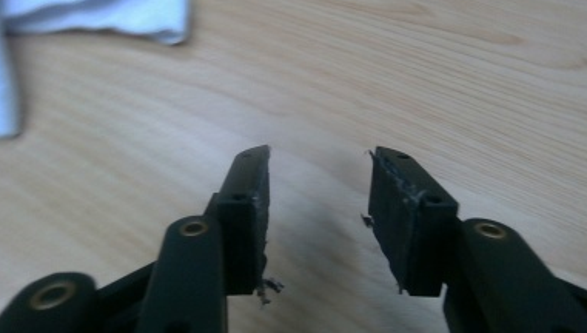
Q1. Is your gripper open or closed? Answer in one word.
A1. Open

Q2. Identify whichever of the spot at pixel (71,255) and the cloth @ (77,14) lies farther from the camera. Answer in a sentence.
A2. Seen from the camera, of the spot at pixel (71,255) and the cloth @ (77,14) the further one is the cloth @ (77,14).

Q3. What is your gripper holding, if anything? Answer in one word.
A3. Nothing

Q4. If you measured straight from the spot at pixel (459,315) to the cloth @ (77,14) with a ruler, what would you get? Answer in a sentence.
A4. distance from the spot at pixel (459,315) to the cloth @ (77,14) is roughly 19.0 cm

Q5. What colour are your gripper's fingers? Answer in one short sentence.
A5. My gripper's fingers are black.

